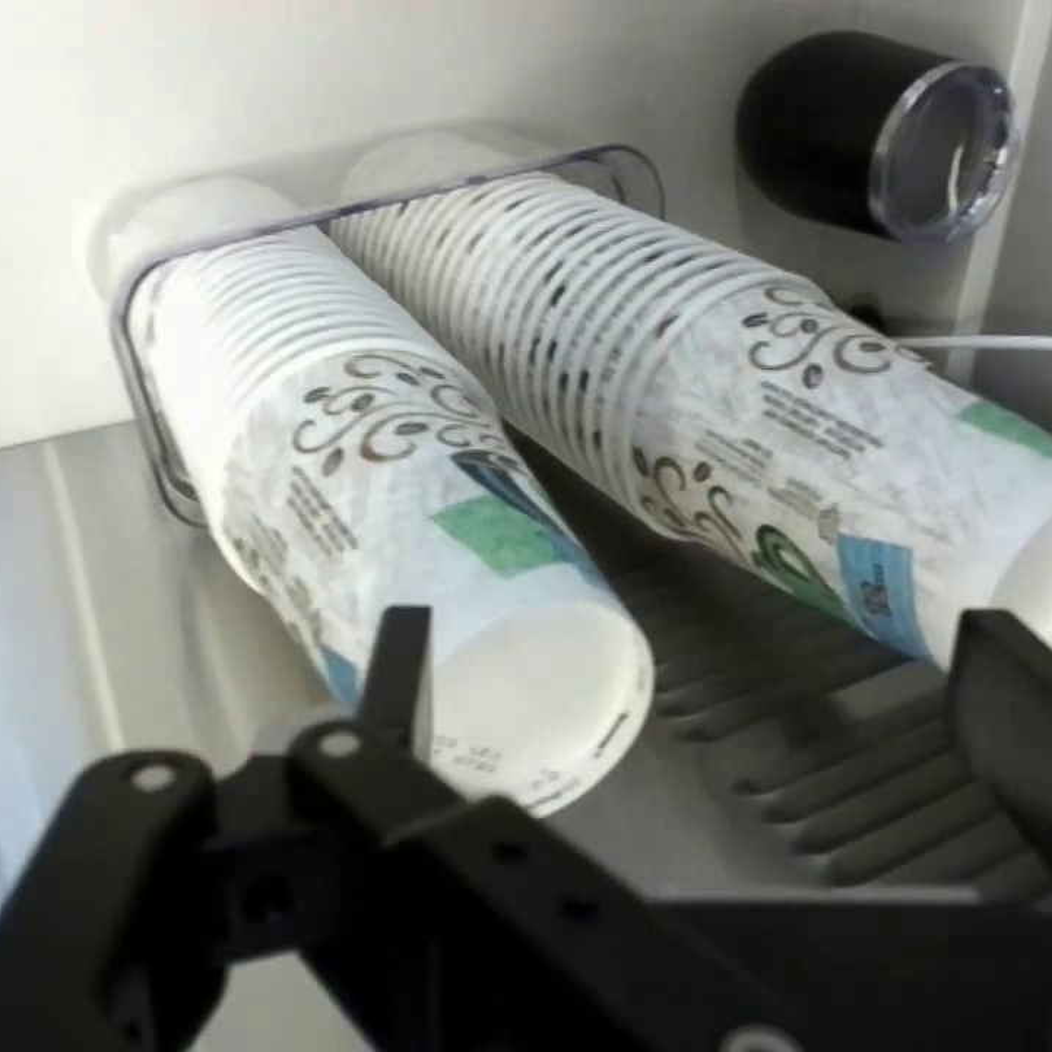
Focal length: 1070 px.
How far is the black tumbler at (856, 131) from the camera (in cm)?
50.2
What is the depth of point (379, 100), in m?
0.457
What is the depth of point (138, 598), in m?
0.368
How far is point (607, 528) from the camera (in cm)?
39.2
